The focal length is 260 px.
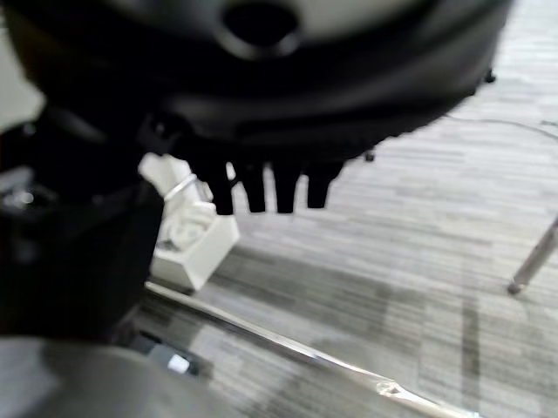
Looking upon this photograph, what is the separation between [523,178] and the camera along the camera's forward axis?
89.3 centimetres

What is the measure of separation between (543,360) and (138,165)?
0.774m

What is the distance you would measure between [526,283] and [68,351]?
82.6 centimetres

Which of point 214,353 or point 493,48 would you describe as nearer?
point 493,48

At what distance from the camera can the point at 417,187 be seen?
95.1 cm

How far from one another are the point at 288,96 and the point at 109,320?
7.8cm

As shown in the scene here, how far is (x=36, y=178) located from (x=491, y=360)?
73.7 cm

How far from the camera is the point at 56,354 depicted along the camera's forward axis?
0.069 meters

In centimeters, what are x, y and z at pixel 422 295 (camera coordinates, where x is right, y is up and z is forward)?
(34.8, -19.5, 65.9)

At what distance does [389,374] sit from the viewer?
544mm

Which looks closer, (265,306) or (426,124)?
(426,124)

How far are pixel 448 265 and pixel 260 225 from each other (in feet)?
1.930

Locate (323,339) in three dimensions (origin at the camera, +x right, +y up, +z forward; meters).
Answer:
(0.097, -0.286, 0.620)

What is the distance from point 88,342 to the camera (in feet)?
0.260

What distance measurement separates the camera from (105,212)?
69mm

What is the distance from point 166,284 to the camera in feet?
2.583

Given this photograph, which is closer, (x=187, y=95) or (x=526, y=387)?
(x=187, y=95)

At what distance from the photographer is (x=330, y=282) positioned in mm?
733

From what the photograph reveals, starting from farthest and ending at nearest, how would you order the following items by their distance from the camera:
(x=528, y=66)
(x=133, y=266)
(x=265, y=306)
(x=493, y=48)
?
(x=528, y=66)
(x=265, y=306)
(x=133, y=266)
(x=493, y=48)

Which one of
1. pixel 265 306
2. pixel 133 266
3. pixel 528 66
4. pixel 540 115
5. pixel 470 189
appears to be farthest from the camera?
pixel 528 66

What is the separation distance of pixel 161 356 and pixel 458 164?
3.704ft

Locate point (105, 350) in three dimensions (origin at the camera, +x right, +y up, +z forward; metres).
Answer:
(-0.052, -0.039, 0.077)

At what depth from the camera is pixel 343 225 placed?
2.902 ft
